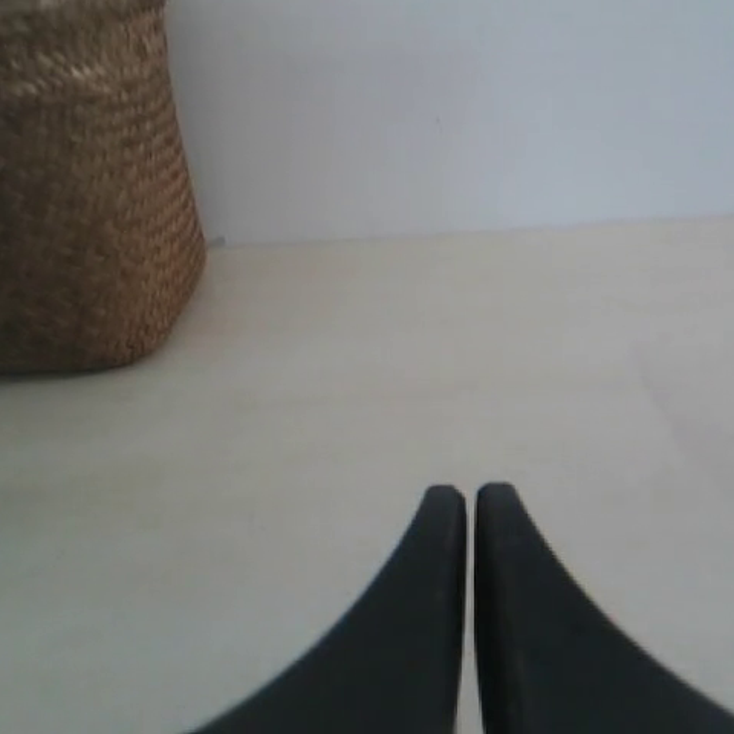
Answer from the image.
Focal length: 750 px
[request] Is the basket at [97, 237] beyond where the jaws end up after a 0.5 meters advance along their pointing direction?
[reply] No.
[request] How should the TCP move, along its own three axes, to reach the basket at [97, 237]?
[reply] 0.234 meters left; 0.037 meters down; 0.371 meters forward.
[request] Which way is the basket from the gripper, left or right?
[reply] Left.
